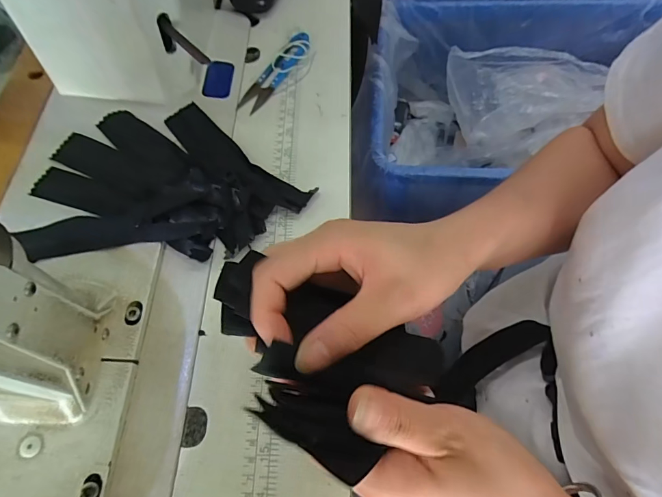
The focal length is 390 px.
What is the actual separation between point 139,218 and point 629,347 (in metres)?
0.346

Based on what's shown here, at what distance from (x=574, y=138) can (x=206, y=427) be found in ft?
1.176

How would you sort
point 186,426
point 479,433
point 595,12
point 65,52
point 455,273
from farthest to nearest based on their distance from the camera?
point 595,12 > point 65,52 > point 186,426 > point 455,273 > point 479,433

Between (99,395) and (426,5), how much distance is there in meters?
0.854

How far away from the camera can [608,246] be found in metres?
0.220

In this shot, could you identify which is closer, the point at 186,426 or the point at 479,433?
the point at 479,433

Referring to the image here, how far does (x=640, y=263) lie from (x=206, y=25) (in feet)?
1.510

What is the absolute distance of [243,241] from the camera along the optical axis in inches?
12.36

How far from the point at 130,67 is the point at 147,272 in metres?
0.193

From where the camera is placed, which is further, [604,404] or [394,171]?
[394,171]

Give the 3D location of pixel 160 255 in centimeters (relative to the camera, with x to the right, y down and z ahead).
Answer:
(-13.7, 0.6, 31.6)

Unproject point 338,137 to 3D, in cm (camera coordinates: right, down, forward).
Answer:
(0.7, -10.6, 37.3)

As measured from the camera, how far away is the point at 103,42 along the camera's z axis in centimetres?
33.2

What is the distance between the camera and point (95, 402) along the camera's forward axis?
0.862 ft

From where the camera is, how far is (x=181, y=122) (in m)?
0.381

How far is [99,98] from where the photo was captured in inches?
15.23

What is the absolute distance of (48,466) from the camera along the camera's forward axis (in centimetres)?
24.5

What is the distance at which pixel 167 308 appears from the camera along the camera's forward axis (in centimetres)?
30.6

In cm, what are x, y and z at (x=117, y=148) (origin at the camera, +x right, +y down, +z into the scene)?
(-19.3, -9.0, 35.7)

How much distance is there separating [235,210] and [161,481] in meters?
0.201

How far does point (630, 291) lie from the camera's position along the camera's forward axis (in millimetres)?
209

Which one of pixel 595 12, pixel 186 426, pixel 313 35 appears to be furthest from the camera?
pixel 595 12

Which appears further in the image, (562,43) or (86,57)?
(562,43)
